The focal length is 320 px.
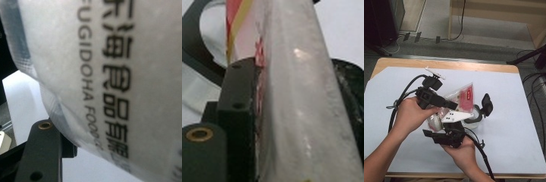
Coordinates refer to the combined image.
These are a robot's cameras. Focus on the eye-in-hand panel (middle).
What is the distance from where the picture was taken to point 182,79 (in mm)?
236

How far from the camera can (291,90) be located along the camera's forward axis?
8.0cm

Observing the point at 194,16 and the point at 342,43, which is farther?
the point at 342,43

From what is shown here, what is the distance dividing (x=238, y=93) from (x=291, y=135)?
22 mm

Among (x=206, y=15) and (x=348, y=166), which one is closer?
(x=348, y=166)

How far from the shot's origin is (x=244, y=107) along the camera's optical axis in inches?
3.22

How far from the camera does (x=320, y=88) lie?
0.08 metres

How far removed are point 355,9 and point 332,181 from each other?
383 mm

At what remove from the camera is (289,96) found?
0.08m

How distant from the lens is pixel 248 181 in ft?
0.27

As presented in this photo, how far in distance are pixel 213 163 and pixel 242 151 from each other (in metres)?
0.02

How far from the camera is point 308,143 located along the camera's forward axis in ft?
0.24

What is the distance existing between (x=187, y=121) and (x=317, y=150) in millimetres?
212

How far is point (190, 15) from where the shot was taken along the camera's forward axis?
205mm

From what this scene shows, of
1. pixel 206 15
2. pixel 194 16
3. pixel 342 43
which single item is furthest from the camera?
pixel 342 43

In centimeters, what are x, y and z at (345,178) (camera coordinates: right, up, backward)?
(1.5, -1.9, -6.9)

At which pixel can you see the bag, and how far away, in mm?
(294, 87), 80 mm

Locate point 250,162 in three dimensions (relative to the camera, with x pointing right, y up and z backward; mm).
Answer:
(-6, -19, -84)
